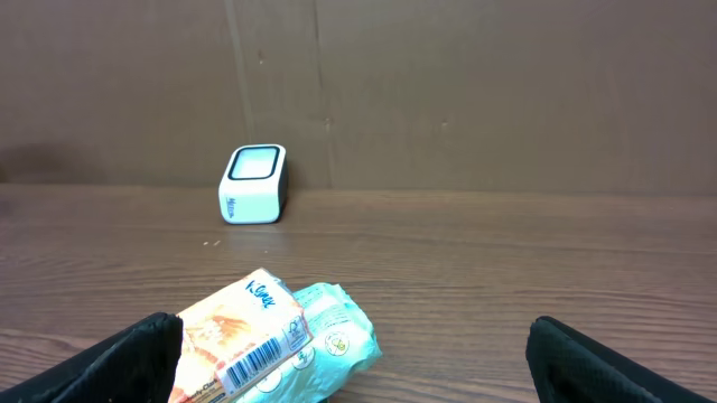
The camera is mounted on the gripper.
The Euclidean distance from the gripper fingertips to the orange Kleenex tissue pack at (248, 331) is 10.2 cm.
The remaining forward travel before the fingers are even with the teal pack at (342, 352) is 6.6 cm.
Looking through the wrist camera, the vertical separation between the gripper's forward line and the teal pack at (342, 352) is 7.8 cm down.
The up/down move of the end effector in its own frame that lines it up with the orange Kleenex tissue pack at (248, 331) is 6.1 cm down.
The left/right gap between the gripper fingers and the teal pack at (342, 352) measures 0.7 cm to the left.
